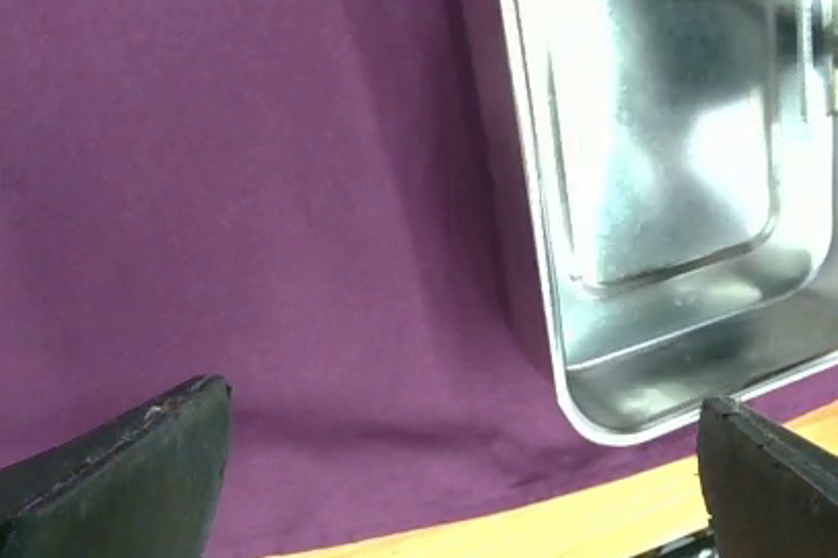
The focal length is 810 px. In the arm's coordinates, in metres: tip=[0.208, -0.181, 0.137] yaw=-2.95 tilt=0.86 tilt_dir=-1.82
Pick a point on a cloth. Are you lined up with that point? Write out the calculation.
Cloth: at (165, 114)
Where the gripper would land if lowered vertically: (294, 319)
Gap right in the picture ≈ -0.039 m
Gap up in the picture ≈ 0.063 m
Picture right, in the arm's axes = (cos(yaw), sin(yaw)) = (cos(-2.95), sin(-2.95)) = (-0.982, -0.190)
Picture up, in the arm's axes = (-sin(yaw), cos(yaw)) = (0.190, -0.982)
Move = gap right · picture right + gap up · picture up = -0.039 · (-0.982, -0.190) + 0.063 · (0.190, -0.982) = (0.050, -0.054) m
New position = tip + move = (0.208, -0.181) + (0.050, -0.054) = (0.258, -0.235) m
Distance to move = √(0.050² + (-0.054)²) = 0.074 m
Lined up (within 0.02 m)? 0.074 ≥ 0.02, so no
